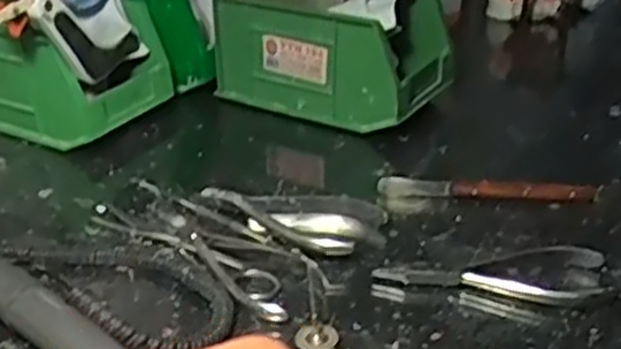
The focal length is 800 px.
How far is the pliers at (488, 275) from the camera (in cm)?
44.4
